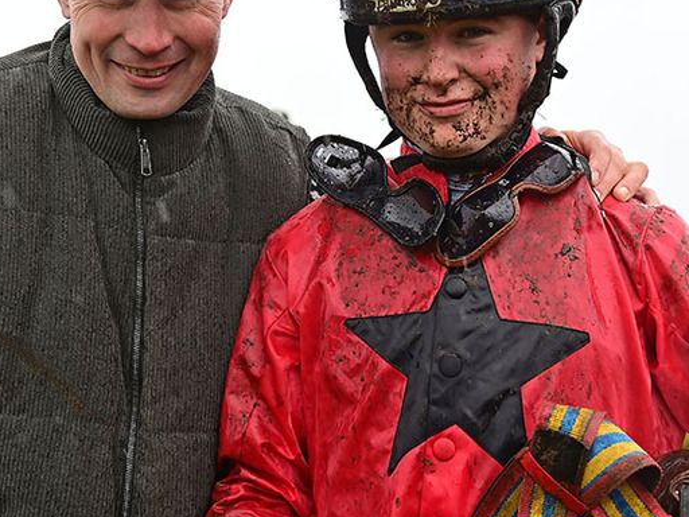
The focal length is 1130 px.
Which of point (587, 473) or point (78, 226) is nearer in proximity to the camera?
point (587, 473)

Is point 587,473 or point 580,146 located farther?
point 580,146

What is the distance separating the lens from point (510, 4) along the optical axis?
196 cm

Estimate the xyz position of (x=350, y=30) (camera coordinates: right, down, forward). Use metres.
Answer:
(0.01, -0.46, 2.26)

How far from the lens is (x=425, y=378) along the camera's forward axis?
1.95 metres

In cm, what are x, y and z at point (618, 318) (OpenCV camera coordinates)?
(48, 10, 194)

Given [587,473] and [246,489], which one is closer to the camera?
[587,473]

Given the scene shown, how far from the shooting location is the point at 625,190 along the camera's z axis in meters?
2.06

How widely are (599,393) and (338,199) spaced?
0.61 metres

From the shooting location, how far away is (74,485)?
2111 millimetres

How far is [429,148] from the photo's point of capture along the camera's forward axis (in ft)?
6.74

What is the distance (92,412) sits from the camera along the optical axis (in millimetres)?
2125

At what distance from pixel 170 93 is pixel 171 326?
0.45m

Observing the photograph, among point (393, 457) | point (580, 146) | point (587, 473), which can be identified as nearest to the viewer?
point (587, 473)

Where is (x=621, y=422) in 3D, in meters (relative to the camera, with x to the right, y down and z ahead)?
(0.48, 0.28, 1.92)

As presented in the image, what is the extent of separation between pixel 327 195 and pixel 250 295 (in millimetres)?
249

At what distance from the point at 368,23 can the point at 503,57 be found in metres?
0.25

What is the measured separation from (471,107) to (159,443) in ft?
2.79

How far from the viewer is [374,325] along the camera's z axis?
201cm

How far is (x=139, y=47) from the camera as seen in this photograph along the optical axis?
213 cm

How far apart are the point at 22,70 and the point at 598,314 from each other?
1.24 m

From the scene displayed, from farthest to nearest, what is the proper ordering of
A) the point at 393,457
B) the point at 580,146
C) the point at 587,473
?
the point at 580,146 → the point at 393,457 → the point at 587,473

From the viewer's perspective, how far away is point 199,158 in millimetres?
2313
